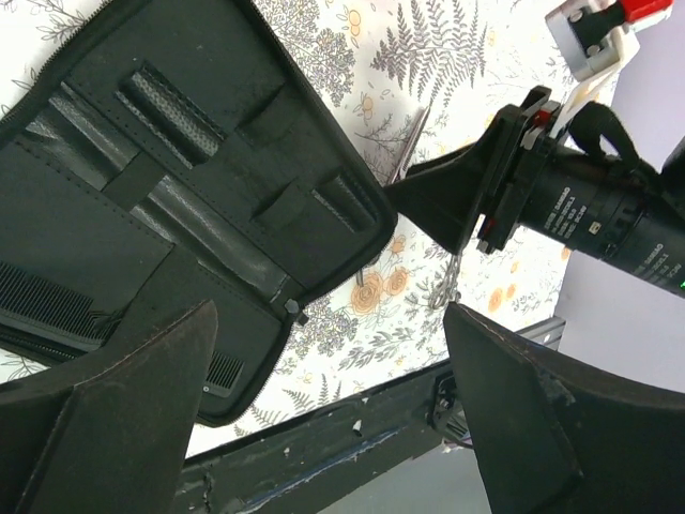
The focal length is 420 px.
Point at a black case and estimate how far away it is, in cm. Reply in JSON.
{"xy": [179, 170], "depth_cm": 23.3}
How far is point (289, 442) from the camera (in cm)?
38.0
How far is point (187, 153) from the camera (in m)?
0.23
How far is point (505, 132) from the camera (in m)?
0.23
